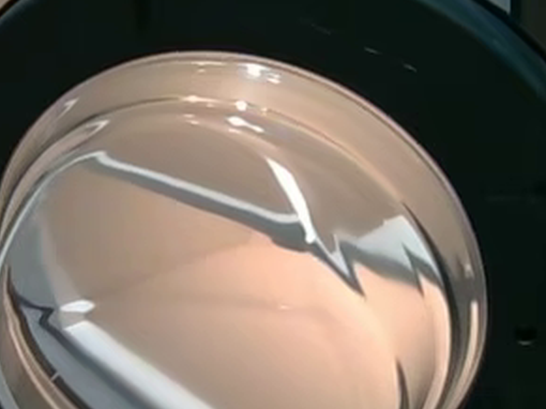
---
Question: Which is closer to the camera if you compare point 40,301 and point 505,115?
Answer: point 505,115

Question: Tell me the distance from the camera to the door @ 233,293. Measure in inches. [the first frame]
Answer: 15.1

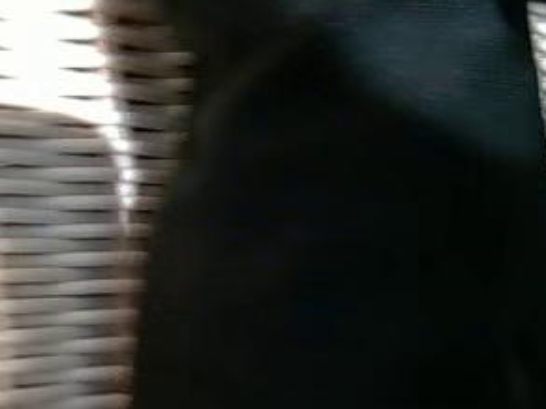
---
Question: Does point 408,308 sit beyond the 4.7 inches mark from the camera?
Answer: yes

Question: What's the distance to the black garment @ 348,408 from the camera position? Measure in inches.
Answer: 6.3

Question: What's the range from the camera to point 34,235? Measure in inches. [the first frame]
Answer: 15.6

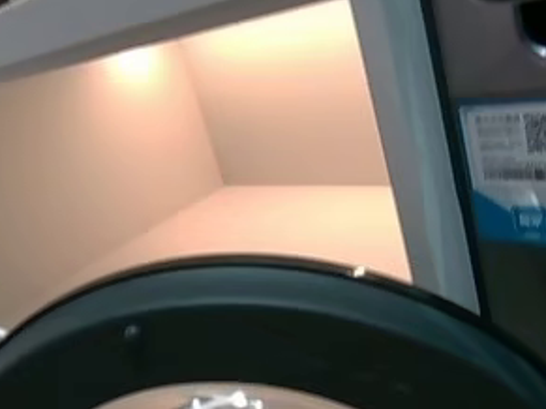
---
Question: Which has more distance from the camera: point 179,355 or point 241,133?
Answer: point 241,133

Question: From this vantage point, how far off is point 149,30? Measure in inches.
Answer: 17.1

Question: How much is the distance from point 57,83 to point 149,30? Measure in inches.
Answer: 25.0

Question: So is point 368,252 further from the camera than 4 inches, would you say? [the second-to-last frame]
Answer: yes

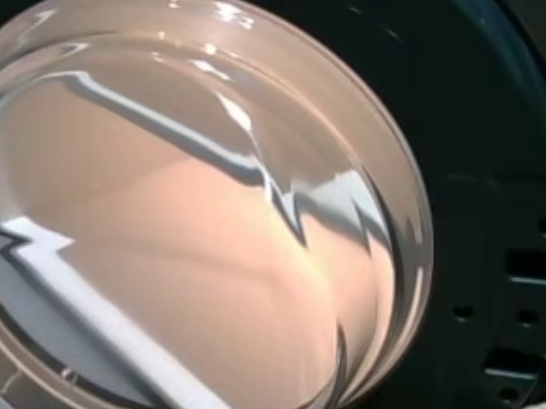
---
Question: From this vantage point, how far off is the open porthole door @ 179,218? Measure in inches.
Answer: 14.6

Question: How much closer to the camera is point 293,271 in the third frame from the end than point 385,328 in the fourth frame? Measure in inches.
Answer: 9.4

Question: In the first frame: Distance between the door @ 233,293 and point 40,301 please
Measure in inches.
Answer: 4.7

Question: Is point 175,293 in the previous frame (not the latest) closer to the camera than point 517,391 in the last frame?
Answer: yes

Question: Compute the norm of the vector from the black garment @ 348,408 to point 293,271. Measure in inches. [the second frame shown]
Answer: 1.3

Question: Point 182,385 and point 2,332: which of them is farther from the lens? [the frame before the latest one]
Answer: point 2,332

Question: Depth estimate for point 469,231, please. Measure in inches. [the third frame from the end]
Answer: 7.2

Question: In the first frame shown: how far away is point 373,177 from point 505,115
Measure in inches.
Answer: 2.5

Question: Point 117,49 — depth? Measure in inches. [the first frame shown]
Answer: 15.0

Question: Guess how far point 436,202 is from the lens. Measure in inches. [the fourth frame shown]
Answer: 14.9

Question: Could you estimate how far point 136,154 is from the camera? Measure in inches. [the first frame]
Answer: 14.6

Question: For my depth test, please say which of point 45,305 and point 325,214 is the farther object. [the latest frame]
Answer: point 45,305

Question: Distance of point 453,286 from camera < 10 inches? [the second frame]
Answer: yes

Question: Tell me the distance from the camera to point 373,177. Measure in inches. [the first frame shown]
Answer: 14.2

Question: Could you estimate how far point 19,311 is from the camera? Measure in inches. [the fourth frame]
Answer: 16.6

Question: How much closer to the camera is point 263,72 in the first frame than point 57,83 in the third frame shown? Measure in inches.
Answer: 25.8

